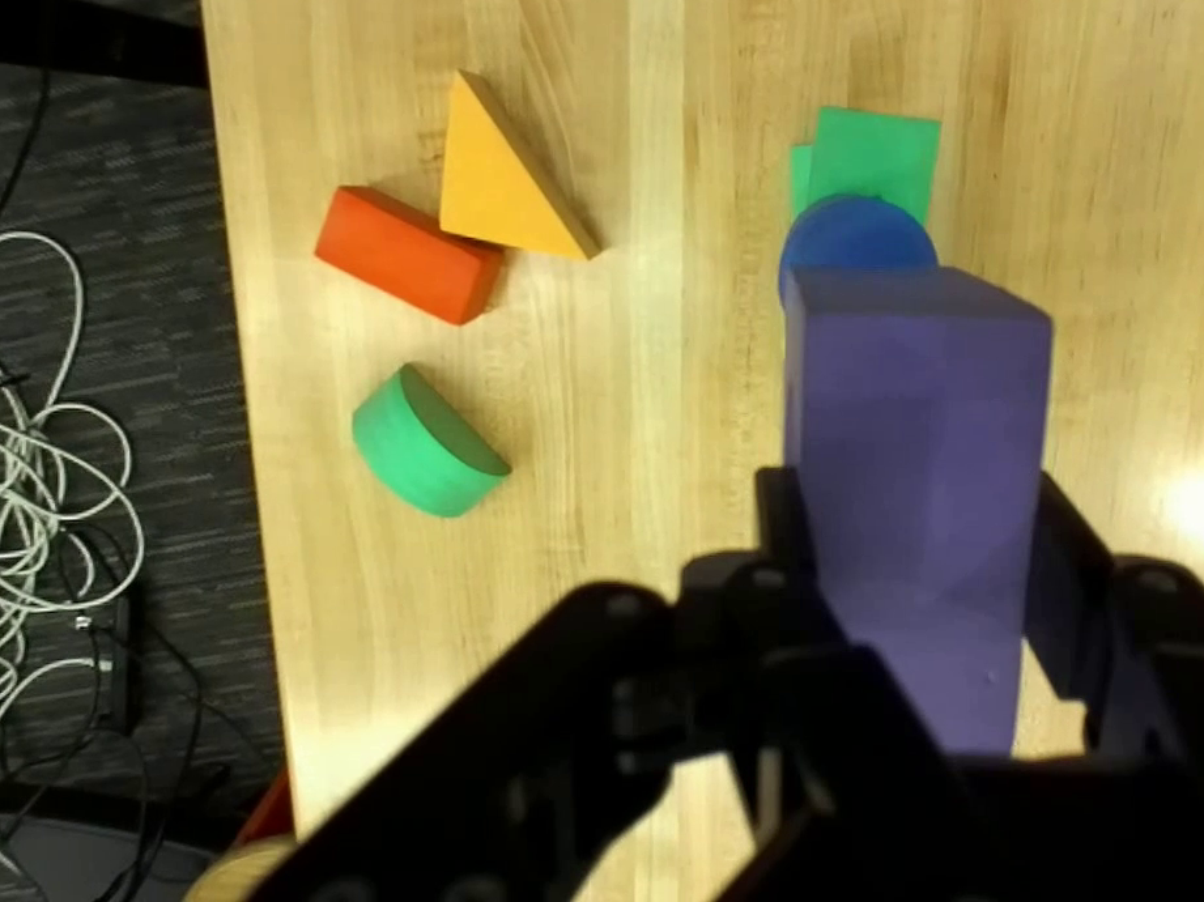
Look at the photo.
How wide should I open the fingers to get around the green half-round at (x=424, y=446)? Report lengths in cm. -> 5.1 cm
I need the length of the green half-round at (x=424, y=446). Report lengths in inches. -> 3.0 in
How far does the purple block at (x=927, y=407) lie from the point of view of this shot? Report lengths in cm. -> 15.5 cm
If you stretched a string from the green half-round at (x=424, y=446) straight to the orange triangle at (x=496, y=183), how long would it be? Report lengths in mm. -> 134 mm
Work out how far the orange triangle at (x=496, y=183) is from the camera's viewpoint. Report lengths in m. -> 0.446 m
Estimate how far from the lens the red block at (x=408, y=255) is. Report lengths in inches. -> 17.8 in
